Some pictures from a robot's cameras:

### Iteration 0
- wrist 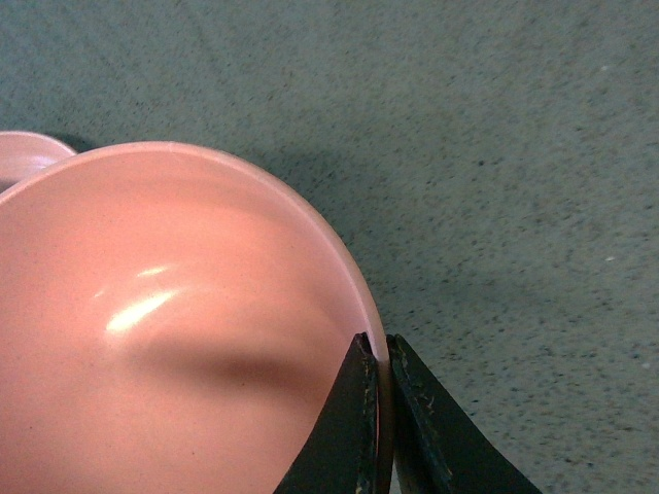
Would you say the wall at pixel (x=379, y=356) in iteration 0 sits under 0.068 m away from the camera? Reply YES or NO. NO

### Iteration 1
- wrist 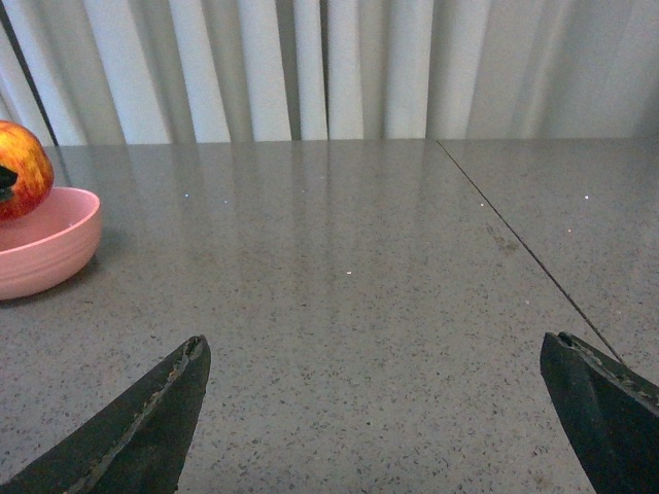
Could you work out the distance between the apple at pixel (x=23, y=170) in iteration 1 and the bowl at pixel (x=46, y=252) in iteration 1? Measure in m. 0.077
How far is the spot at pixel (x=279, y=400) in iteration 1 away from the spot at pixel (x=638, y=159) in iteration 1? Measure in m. 0.671
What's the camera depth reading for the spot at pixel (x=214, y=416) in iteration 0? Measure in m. 0.140
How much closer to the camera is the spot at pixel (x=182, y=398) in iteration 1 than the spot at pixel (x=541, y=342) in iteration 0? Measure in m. 0.120
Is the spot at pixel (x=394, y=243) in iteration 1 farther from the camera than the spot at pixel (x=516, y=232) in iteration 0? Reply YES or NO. YES
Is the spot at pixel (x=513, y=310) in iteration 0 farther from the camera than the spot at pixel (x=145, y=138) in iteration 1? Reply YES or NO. NO
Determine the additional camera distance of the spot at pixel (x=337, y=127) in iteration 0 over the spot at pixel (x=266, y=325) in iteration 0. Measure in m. 0.134
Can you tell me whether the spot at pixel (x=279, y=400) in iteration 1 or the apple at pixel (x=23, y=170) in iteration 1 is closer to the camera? spot at pixel (x=279, y=400) in iteration 1
